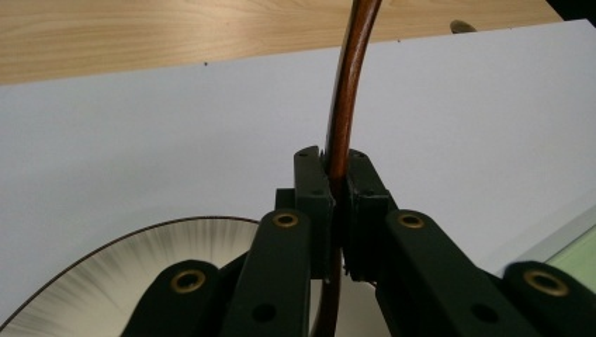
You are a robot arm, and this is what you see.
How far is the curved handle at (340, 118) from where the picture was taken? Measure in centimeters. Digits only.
9.0
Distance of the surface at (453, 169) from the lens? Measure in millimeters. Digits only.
264
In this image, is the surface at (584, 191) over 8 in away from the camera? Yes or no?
yes
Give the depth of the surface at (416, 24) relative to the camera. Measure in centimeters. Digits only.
37.9
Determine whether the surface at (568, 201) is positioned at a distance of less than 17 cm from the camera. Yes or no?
no
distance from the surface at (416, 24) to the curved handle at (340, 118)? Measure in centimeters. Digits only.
36.0
